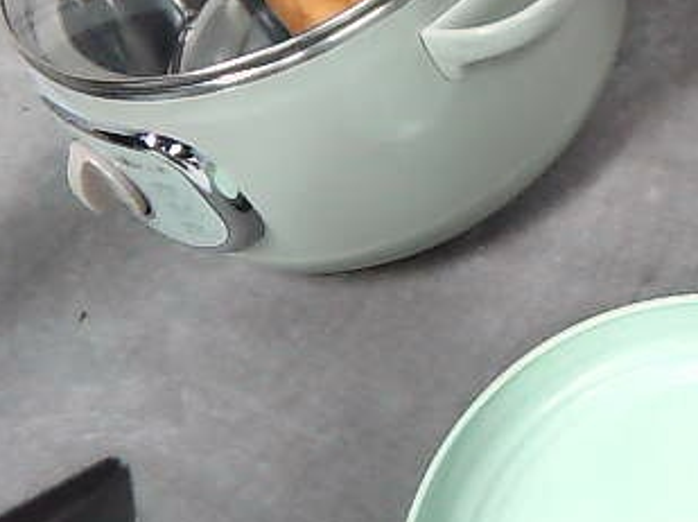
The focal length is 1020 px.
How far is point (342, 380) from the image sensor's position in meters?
0.43

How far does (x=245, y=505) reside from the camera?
1.381ft

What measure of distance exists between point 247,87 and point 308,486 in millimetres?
160

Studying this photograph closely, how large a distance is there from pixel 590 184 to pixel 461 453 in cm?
13.8

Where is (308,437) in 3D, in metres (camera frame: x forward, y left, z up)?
(0.424, 0.016, -0.072)

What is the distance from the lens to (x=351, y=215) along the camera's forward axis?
1.303 feet

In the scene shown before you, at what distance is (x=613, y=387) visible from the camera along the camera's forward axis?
360 millimetres

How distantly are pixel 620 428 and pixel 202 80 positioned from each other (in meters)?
0.19

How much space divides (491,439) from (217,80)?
0.515 ft

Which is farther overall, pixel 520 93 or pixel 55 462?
pixel 55 462

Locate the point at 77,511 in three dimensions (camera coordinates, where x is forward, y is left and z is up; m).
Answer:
(0.101, 0.025, -0.023)

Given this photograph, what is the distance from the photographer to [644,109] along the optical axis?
0.44 meters

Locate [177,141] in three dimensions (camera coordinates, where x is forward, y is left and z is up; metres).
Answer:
(0.381, 0.061, 0.043)

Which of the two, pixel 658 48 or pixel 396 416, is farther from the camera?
pixel 658 48

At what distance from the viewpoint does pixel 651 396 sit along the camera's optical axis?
35.4 centimetres

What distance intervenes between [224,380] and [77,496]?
1.182 feet

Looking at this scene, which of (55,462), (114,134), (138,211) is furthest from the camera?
(55,462)

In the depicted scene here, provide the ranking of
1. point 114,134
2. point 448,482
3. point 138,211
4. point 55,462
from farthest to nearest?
1. point 55,462
2. point 138,211
3. point 114,134
4. point 448,482

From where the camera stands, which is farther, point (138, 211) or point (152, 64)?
point (152, 64)

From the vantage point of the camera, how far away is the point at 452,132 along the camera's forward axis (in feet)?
1.23

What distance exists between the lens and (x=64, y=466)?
47.3 centimetres

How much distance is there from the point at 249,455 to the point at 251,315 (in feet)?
0.23

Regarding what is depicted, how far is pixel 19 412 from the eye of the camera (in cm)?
50.4
